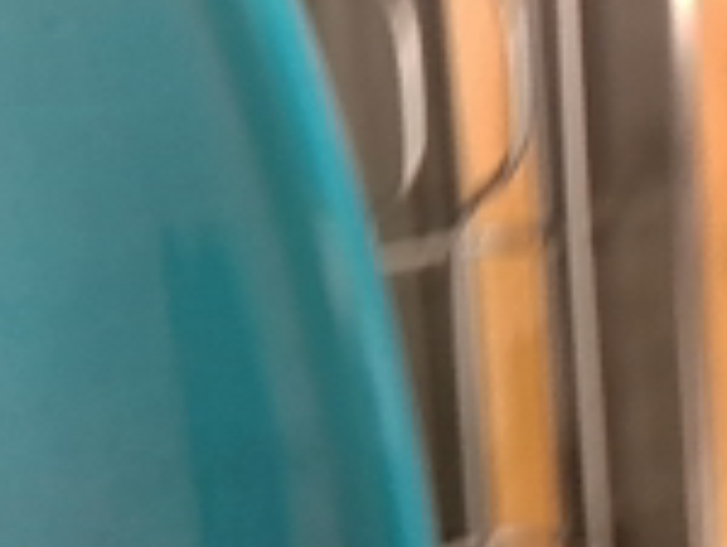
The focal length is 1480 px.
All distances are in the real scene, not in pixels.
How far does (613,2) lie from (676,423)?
0.341 ft

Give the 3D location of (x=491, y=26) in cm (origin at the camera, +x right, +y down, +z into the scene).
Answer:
(3.6, -6.9, 41.6)

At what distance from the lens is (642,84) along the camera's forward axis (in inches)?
13.99

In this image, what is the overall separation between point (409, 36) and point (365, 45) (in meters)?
0.014

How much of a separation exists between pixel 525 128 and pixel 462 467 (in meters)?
0.099

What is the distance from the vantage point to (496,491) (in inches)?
17.36

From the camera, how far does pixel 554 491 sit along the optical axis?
0.410 m

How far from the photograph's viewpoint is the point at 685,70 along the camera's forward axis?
342 mm

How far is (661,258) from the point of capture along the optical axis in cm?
36.0

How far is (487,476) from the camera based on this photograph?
434mm

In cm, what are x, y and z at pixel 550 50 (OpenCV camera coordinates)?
(4.7, -5.6, 37.4)

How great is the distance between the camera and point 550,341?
0.398 m

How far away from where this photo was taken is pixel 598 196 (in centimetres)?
37.4

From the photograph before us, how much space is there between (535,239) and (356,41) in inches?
2.82

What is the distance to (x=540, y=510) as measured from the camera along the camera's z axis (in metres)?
0.443

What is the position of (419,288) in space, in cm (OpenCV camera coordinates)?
(1.6, 0.4, 41.2)
